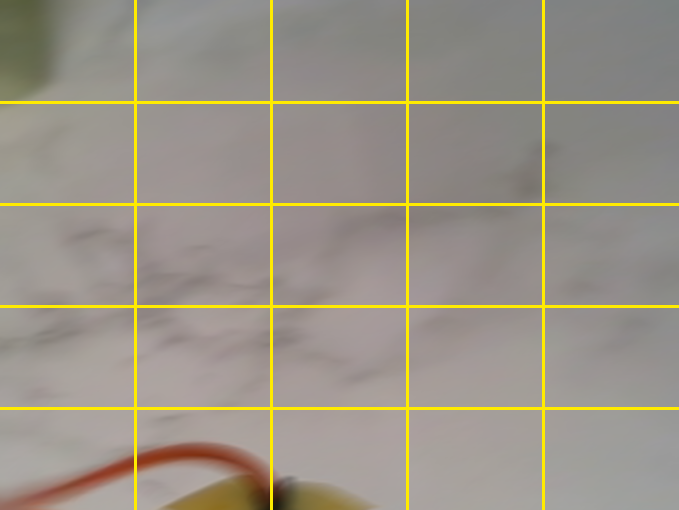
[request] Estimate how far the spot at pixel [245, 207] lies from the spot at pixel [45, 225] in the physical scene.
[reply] Around 7.1 centimetres
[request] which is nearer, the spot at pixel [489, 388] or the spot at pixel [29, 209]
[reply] The spot at pixel [489, 388]
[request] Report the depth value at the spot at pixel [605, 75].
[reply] Around 19.0 centimetres
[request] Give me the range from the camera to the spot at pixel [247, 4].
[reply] Around 22.0 centimetres
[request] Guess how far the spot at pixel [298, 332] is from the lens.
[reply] Around 20.7 centimetres
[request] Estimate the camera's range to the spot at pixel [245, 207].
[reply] Around 21.5 centimetres
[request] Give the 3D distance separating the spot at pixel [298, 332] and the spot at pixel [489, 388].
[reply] Around 5.3 centimetres
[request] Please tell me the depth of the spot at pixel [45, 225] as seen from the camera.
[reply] Around 23.5 centimetres
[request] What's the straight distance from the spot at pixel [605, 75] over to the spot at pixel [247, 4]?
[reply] Around 10.3 centimetres
